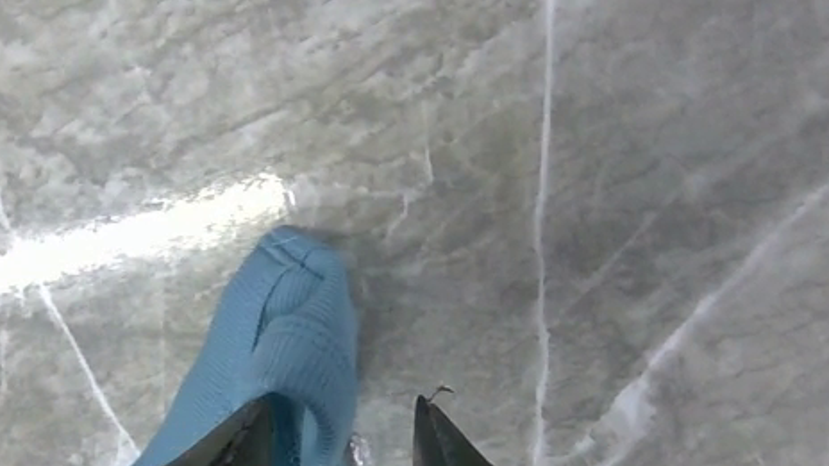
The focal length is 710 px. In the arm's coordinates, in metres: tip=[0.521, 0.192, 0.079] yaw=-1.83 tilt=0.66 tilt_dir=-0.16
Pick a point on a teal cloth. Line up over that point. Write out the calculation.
Teal cloth: pixel (284, 331)
Where the gripper would land: (358, 366)
Offset right in the picture ~ -0.019 m
Offset up in the picture ~ 0.012 m
Picture right, in the arm's axes = (cos(yaw), sin(yaw)) = (cos(-1.83), sin(-1.83)) = (-0.256, -0.967)
Picture up, in the arm's axes = (-sin(yaw), cos(yaw)) = (0.967, -0.256)
Move = offset right * picture right + offset up * picture up = -0.019 * (-0.256, -0.967) + 0.012 * (0.967, -0.256) = (0.016, 0.015) m
Target = tip + move = (0.521, 0.192) + (0.016, 0.015) = (0.537, 0.207) m
Distance to move = sqrt(0.016**2 + 0.015**2) = 0.022 m
Lined up before the move (within 0.02 m)? 0.022 >= 0.02, so no
